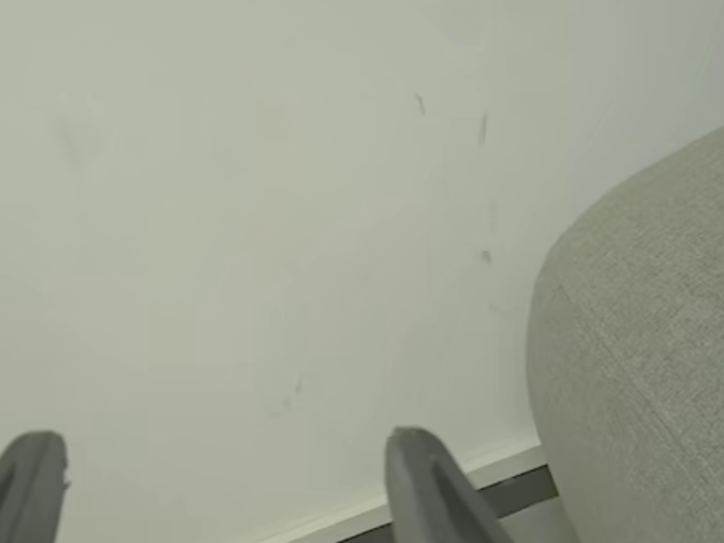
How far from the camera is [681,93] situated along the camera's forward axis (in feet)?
1.922

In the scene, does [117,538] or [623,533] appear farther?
[117,538]

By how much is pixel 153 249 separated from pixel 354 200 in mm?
154

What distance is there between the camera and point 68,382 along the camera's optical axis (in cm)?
64.1

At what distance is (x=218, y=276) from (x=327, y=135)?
0.439 ft

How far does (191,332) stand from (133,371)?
0.202 ft

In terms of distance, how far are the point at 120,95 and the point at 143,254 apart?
118mm

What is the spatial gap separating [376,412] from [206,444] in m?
0.148

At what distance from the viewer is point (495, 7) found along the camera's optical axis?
0.554 m

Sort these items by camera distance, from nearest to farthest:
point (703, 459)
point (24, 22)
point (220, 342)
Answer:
1. point (703, 459)
2. point (24, 22)
3. point (220, 342)

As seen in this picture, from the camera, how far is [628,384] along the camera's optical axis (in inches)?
13.96

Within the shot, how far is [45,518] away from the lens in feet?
0.292

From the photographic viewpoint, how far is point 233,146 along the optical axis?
574 mm

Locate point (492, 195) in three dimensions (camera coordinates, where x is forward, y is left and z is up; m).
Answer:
(0.605, -0.090, 0.052)

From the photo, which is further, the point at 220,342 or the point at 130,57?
the point at 220,342

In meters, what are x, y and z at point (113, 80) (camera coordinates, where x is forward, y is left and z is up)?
(0.548, 0.169, 0.129)

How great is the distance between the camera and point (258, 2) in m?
0.537

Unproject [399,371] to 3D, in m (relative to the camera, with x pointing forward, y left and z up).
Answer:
(0.659, -0.029, -0.082)

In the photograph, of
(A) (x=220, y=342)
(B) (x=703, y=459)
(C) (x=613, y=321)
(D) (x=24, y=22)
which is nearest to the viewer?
(B) (x=703, y=459)

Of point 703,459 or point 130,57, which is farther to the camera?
point 130,57

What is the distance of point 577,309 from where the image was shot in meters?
0.415

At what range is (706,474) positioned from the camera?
296mm

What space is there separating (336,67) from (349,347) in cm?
21.5
